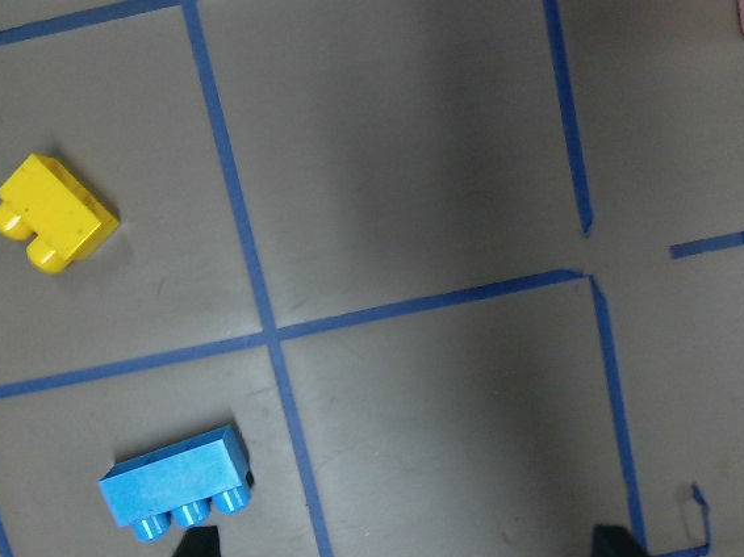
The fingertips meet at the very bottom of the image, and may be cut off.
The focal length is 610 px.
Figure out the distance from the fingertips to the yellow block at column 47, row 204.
roughly 34.7 cm

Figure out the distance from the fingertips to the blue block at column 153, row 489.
roughly 31.8 cm

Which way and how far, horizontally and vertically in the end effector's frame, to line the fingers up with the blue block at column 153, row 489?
left by 16.1 cm, then down by 9.3 cm

